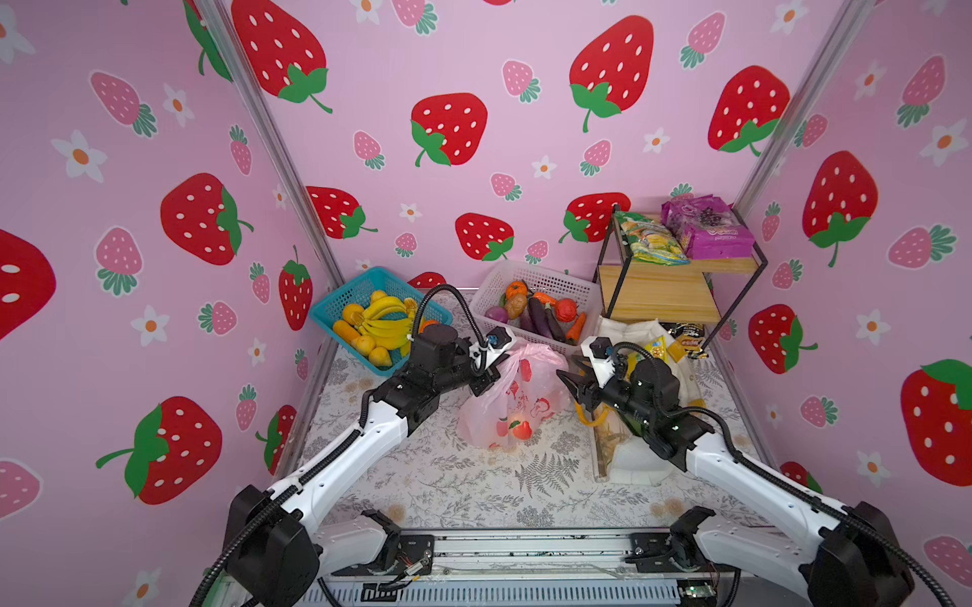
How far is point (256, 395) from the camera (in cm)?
83.3
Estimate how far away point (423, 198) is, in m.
1.02
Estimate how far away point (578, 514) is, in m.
0.81
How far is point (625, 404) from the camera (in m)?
0.67
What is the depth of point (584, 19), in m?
0.73
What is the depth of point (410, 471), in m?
0.87
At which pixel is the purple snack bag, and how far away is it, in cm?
(706, 227), 80.1 cm
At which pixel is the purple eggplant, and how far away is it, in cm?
(538, 320), 111.3 cm
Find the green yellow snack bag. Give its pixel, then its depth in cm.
(653, 242), 80.2 cm
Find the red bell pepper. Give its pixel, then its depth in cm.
(566, 309), 109.2 cm
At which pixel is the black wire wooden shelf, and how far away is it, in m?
(705, 290), 1.014 m
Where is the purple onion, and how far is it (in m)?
(498, 313), 1.116 m
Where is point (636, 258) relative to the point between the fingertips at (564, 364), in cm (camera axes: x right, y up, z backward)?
15.5, 22.4, -0.9
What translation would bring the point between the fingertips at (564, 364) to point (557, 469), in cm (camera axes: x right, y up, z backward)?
0.0, -25.7, -9.7
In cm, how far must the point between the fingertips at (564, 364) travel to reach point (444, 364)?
28.3
